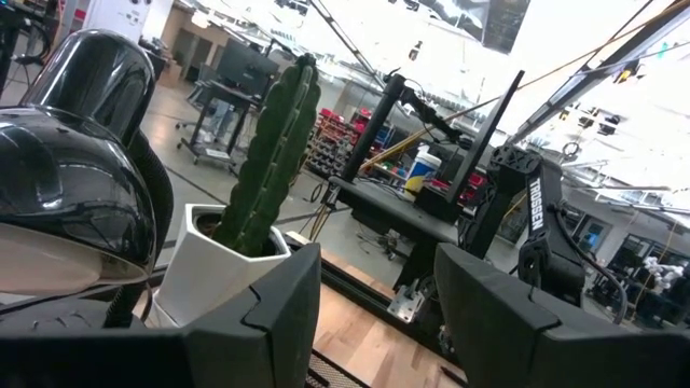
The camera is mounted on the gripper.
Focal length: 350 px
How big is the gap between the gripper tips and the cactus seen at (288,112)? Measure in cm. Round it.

That's about 31 cm.

